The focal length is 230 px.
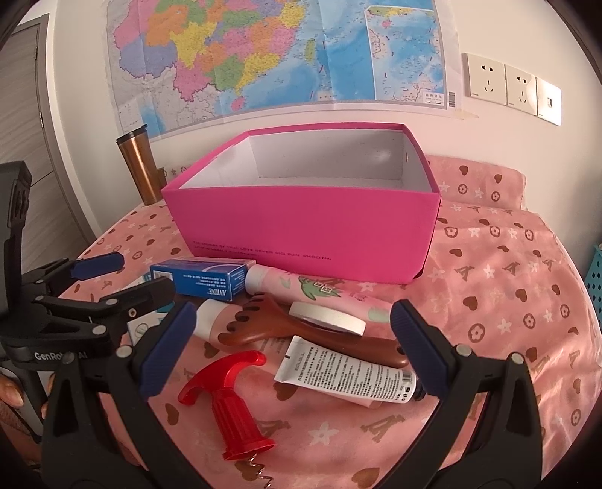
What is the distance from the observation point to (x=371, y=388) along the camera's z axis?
119 mm

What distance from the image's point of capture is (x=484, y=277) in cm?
18.7

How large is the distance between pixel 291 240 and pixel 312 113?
0.29 m

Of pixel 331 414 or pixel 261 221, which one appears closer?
pixel 331 414

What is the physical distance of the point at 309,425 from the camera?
0.391 ft

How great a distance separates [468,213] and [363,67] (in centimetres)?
29.7

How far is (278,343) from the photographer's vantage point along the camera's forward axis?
0.523ft

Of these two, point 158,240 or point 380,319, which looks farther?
point 158,240

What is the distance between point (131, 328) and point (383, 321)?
0.25 metres

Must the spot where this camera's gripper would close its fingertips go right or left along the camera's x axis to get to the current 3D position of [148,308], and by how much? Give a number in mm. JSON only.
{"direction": "left", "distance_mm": 84}

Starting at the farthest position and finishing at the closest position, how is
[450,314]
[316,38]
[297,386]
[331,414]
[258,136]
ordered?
[258,136] → [316,38] → [450,314] → [297,386] → [331,414]

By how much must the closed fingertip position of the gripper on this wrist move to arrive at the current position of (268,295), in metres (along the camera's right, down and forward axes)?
(-0.021, 0.015, 0.064)

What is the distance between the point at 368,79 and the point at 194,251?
39.1 centimetres

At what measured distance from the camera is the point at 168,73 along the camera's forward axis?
1.354ft

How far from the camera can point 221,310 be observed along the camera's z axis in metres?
0.19

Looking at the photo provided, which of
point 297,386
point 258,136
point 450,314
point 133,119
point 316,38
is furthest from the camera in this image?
point 133,119

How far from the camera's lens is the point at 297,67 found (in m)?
0.34

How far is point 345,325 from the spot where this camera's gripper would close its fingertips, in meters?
0.05

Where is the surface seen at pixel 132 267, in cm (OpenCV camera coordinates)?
(-25.3, 5.0, 30.3)

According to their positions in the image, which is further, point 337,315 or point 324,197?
point 324,197

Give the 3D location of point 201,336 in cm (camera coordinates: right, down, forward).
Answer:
(-7.8, 8.7, 17.5)

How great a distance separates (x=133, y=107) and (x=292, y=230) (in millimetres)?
687

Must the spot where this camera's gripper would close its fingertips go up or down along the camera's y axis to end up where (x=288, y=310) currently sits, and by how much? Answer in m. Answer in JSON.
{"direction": "down", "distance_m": 0.023}

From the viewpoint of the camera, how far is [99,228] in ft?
3.67

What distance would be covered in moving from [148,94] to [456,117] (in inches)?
28.93

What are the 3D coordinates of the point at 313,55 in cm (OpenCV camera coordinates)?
(3.9, -31.9, 31.8)

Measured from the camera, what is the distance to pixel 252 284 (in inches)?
8.32
